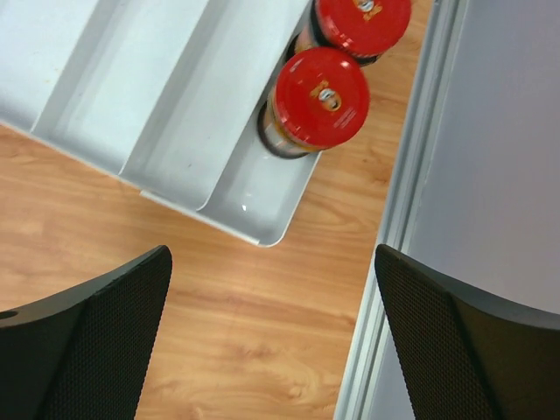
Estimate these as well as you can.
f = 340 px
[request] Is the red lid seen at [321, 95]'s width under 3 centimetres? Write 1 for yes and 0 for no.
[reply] 0
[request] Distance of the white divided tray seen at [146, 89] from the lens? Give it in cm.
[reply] Approximately 32.9 centimetres
